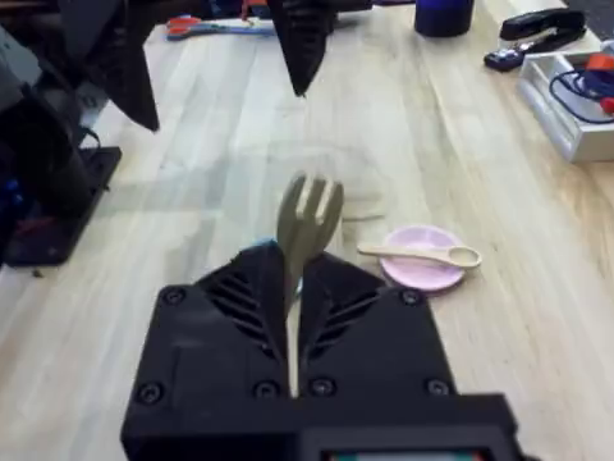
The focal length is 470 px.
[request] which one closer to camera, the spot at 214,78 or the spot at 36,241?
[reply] the spot at 36,241
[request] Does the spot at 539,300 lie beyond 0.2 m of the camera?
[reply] yes
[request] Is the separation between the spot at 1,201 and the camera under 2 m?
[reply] yes
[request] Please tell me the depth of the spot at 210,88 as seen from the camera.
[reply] 0.722 m
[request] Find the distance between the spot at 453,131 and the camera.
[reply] 0.593 m
